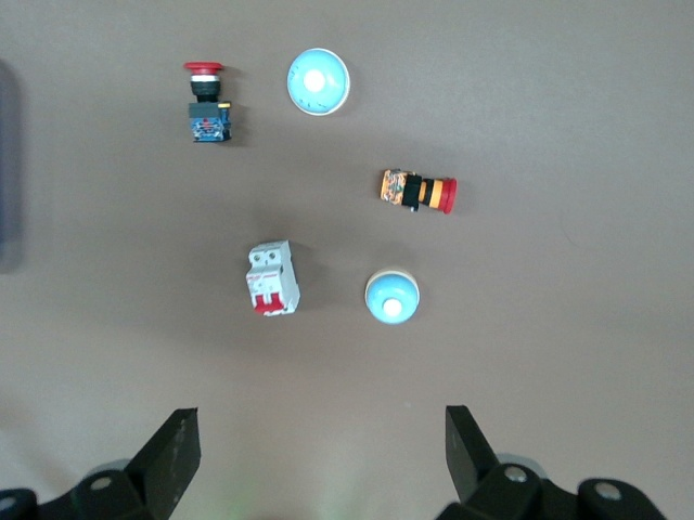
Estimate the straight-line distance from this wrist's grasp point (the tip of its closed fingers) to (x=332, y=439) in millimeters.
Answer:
462

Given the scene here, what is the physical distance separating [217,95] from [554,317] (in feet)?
1.49

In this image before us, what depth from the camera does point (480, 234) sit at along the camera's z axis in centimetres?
47.2

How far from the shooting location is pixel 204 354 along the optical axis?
560 millimetres

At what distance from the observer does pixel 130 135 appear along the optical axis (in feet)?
1.55

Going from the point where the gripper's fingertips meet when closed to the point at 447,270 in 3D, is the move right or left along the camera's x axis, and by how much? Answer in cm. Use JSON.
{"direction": "right", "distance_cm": 12.5}

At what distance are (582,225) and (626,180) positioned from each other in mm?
62

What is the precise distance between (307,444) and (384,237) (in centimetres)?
32.3

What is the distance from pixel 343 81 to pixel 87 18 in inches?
11.06

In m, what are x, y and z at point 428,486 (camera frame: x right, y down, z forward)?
(0.114, 0.323, 0.597)

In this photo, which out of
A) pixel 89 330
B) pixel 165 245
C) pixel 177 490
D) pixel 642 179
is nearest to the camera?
pixel 177 490

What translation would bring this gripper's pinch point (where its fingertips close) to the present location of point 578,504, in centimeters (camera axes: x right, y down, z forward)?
(6.5, -0.2, -6.6)

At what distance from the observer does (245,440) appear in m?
0.60

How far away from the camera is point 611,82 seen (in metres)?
0.41

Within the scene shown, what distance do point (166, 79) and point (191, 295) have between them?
25.3 cm

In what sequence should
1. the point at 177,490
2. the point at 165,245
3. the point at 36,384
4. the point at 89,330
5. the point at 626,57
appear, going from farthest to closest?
the point at 36,384
the point at 89,330
the point at 165,245
the point at 626,57
the point at 177,490

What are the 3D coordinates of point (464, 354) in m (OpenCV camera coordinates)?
(0.144, 0.116, 0.523)

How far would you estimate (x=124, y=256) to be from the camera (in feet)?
1.72

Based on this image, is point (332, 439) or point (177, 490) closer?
point (177, 490)

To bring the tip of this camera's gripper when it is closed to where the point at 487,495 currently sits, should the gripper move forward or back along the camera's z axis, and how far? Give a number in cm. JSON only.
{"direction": "back", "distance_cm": 6.7}

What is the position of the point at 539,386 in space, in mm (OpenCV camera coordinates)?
(240, 158, 527)

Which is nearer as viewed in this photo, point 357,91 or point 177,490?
point 177,490

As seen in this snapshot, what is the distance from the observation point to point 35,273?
54.4 cm

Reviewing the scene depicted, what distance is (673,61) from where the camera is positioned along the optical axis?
40.0cm

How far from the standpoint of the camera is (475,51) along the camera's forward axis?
0.41m

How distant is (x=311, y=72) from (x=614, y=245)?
1.225 feet

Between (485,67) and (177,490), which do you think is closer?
(177,490)
